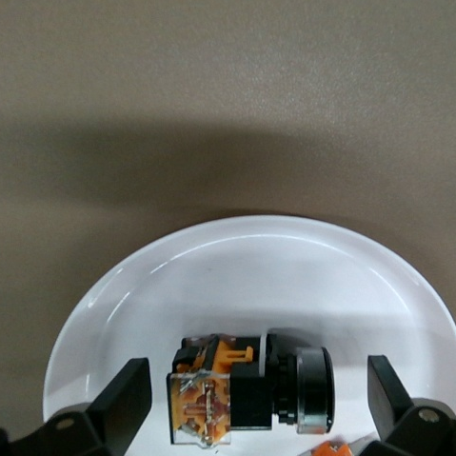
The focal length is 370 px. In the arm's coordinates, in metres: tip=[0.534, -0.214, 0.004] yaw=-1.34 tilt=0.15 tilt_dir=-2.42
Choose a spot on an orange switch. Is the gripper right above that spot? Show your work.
Orange switch: pixel (252, 389)
Going straight down, the gripper lands at: (258, 363)
Error right in the picture: about -0.003 m
Error up in the picture: about 0.002 m
Picture right, in the arm's axes = (cos(yaw), sin(yaw)) = (cos(-1.34), sin(-1.34)) = (0.229, -0.973)
Picture up, in the arm's axes = (-sin(yaw), cos(yaw)) = (0.973, 0.229)
Move = error right * picture right + error up * picture up = -0.003 * (0.229, -0.973) + 0.002 * (0.973, 0.229) = (0.001, 0.003) m
Target = tip + move = (0.534, -0.214) + (0.001, 0.003) = (0.535, -0.211) m
Distance to move = sqrt(0.001^2 + 0.003^2) = 0.003 m
Lined up (within 0.02 m)? 0.003 < 0.02, so yes
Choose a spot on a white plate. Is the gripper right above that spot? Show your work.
White plate: pixel (262, 266)
Going straight down, the gripper lands at: (258, 363)
Error right in the picture: about 0.003 m
Error up in the picture: about 0.044 m
Picture right, in the arm's axes = (cos(yaw), sin(yaw)) = (cos(-1.34), sin(-1.34)) = (0.229, -0.973)
Picture up, in the arm's axes = (-sin(yaw), cos(yaw)) = (0.973, 0.229)
Move = error right * picture right + error up * picture up = 0.003 * (0.229, -0.973) + 0.044 * (0.973, 0.229) = (0.043, 0.007) m
Target = tip + move = (0.534, -0.214) + (0.043, 0.007) = (0.577, -0.207) m
Distance to move = sqrt(0.043^2 + 0.007^2) = 0.044 m
Lined up (within 0.02 m)? 0.044 >= 0.02, so no
